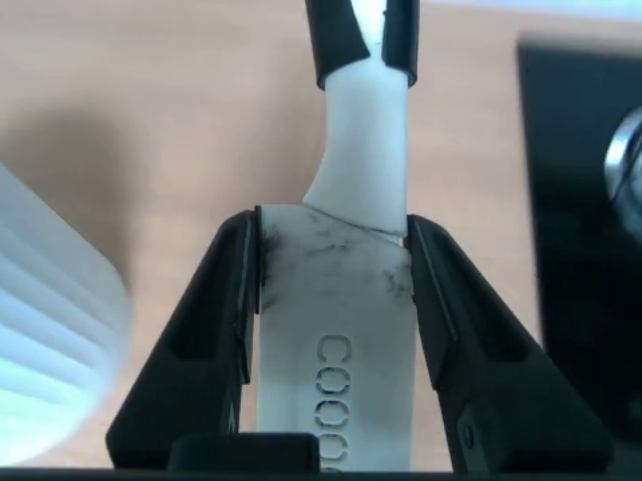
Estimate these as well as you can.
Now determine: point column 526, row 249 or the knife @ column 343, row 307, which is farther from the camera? point column 526, row 249
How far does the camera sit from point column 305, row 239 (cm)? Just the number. 13.0
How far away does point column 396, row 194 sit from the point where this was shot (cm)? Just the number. 13.3
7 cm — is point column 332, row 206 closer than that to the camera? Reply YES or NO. NO
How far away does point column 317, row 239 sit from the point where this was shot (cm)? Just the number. 13.0
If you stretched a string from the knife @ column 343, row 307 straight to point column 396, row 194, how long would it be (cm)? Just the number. 3.7
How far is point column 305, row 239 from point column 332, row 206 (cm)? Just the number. 1.3
